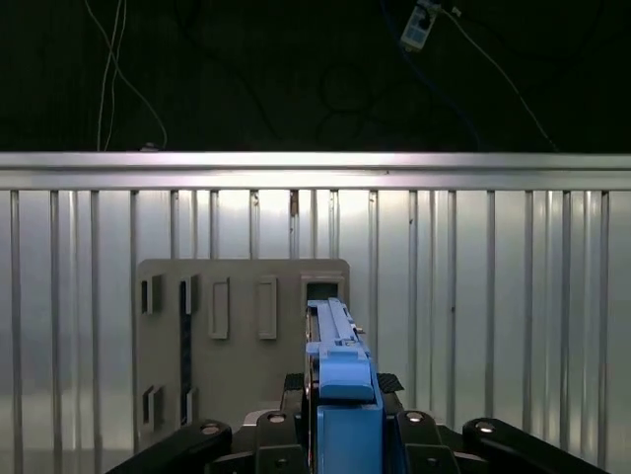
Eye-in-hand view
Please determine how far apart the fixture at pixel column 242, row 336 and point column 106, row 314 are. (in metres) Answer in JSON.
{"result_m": 0.139}
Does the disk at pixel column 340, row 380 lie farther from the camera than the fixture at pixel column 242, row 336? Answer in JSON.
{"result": false}
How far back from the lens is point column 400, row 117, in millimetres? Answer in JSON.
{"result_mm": 1215}
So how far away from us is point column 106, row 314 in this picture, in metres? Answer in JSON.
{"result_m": 0.391}
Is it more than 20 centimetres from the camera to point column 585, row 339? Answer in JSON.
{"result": true}
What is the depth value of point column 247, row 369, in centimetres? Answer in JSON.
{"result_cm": 38.5}
